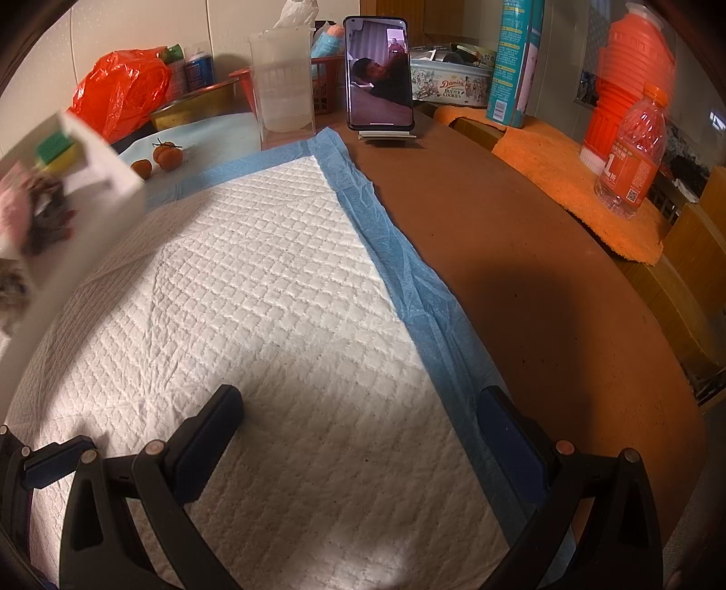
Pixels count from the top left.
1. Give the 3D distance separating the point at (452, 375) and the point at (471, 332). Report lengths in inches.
0.9 inches.
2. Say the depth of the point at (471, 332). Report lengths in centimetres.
12.6 centimetres.
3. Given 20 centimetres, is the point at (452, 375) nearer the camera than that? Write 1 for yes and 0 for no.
1
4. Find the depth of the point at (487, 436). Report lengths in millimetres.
94 millimetres.
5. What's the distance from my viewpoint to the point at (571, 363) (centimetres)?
11.8 centimetres.
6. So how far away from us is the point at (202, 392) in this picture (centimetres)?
11.1 centimetres.
